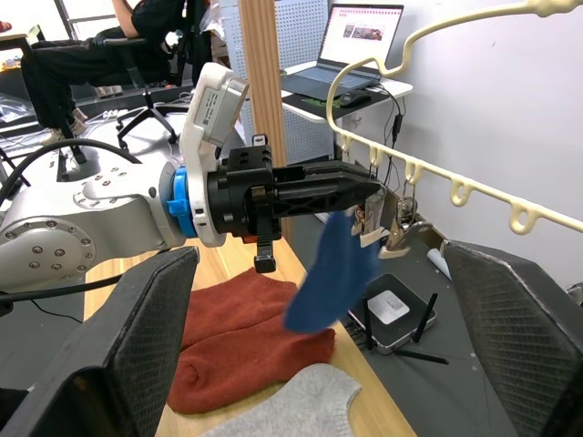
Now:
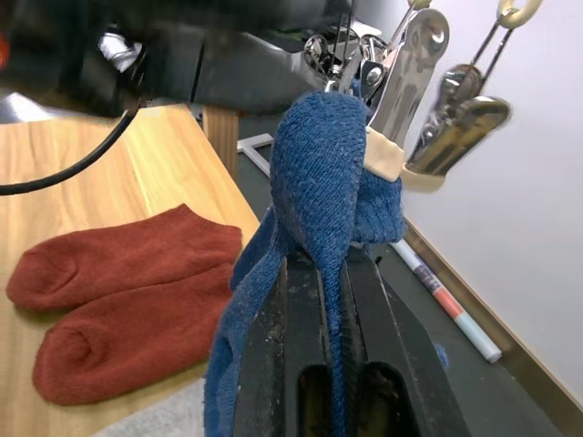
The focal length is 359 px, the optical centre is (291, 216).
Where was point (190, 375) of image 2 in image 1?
[265, 393]
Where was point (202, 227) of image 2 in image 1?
[267, 284]
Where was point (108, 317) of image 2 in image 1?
[207, 354]
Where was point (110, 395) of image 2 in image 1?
[213, 407]
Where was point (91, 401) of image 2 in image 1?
[202, 411]
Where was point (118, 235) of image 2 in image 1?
[209, 294]
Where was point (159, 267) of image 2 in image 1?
[239, 316]
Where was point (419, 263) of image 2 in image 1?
hidden
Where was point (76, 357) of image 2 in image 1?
[190, 381]
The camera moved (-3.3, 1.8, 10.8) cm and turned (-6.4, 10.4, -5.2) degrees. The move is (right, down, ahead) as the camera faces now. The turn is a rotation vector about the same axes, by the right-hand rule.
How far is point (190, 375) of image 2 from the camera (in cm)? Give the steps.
In image 1: (265, 393)
Lens distortion: small
Corrected for the turn = (265, 393) rotated by (6.4, -10.4, 5.2) degrees = (187, 345)
Parallax in y = 345 - 375 = -30 px
Pixels from centre = 345 - 216 = 129 px
Depth = (focal length * move down - pixels from centre * move ahead) / parallax = (359 * 1.8 - 129 * 10.8) / (-30) = (646.2 - 1393.2) / (-30) = -747 / (-30) = 24.9 cm
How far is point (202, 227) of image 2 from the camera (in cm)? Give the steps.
In image 1: (267, 284)
Lens distortion: small
Corrected for the turn = (267, 284) rotated by (6.4, -10.4, 5.2) degrees = (196, 239)
Parallax in y = 239 - 227 = 12 px
Pixels from centre = 239 - 216 = 23 px
Depth = (focal length * move down - pixels from centre * move ahead) / parallax = (359 * 1.8 - 23 * 10.8) / 12 = (646.2 - 248.4) / 12 = 397.8 / 12 = 33.1 cm
